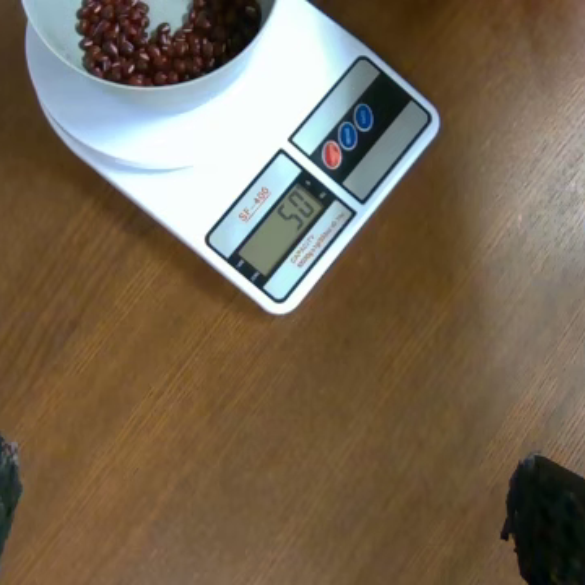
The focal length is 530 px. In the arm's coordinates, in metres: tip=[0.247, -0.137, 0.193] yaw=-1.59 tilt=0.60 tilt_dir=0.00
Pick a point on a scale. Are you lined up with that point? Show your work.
Scale: at (262, 173)
Spot straight below the gripper: (273, 406)
Gap right in the picture ≈ -0.006 m
Gap up in the picture ≈ 0.128 m
Picture right, in the arm's axes = (cos(yaw), sin(yaw)) = (cos(-1.59), sin(-1.59)) = (-0.019, -1.000)
Picture up, in the arm's axes = (-sin(yaw), cos(yaw)) = (1.000, -0.019)
Move = gap right × picture right + gap up × picture up = -0.006 × (-0.019, -1.000) + 0.128 × (1.000, -0.019) = (0.128, 0.004) m
Target = tip + move = (0.247, -0.137) + (0.128, 0.004) = (0.375, -0.133) m
Distance to move = √(0.128² + 0.004²) = 0.128 m
Lined up (within 0.02 m)? 0.128 ≥ 0.02, so no
